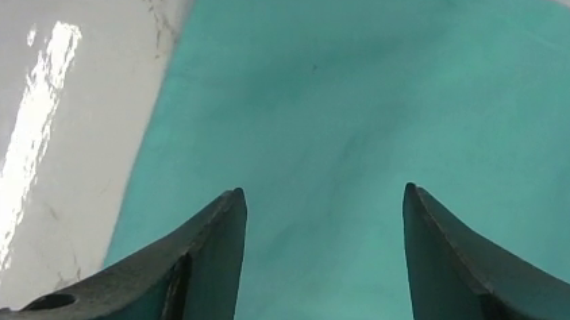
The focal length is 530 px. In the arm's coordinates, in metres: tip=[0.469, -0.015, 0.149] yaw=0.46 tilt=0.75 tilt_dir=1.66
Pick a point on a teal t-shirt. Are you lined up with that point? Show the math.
Teal t-shirt: pixel (455, 104)
Going straight down, the gripper lands at: (245, 124)
Offset right in the image ~ 0.122 m
Offset up in the image ~ 0.003 m
Image right, in the arm's axes = (cos(yaw), sin(yaw)) = (cos(0.46), sin(0.46)) = (0.896, 0.444)
Image up, in the arm's axes = (-sin(yaw), cos(yaw)) = (-0.444, 0.896)
Move = offset right * image right + offset up * image up = 0.122 * (0.896, 0.444) + 0.003 * (-0.444, 0.896) = (0.108, 0.057) m
Goal = tip + move = (0.469, -0.015) + (0.108, 0.057) = (0.577, 0.042) m
Distance to move = sqrt(0.108**2 + 0.057**2) = 0.122 m
Lined up (within 0.02 m)? 0.122 >= 0.02, so no
